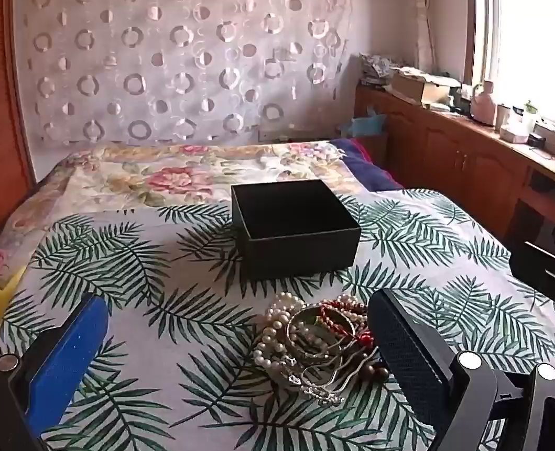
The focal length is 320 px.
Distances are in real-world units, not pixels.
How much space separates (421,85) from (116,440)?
197.0 cm

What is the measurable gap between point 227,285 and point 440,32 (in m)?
2.298

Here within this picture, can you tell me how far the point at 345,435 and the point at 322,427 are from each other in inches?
0.77

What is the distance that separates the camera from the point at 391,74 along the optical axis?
1.923 m

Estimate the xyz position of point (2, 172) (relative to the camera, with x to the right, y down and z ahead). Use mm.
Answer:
(-988, -176, 840)

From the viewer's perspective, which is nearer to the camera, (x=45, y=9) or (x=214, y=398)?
(x=214, y=398)

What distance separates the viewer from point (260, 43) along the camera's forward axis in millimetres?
1890

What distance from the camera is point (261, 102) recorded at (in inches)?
83.12

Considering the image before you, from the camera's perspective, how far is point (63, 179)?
1061 mm

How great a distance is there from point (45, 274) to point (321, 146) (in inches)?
56.57

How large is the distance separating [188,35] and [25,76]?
3.829 feet

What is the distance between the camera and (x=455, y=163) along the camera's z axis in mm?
1466

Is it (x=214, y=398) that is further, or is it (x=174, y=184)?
(x=174, y=184)

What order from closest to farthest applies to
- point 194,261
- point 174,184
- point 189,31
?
point 194,261 → point 174,184 → point 189,31

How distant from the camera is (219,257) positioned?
38.0 centimetres

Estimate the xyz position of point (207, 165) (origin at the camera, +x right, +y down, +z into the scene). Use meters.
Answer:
(-0.295, -0.256, 1.336)

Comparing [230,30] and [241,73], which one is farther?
[241,73]

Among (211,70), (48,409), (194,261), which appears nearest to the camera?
(48,409)

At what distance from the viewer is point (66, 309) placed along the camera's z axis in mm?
278

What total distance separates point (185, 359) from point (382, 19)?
2560 millimetres

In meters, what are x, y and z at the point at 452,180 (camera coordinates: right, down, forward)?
(0.925, -0.218, 1.508)

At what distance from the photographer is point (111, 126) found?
6.200ft

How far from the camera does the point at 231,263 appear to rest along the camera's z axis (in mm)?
371
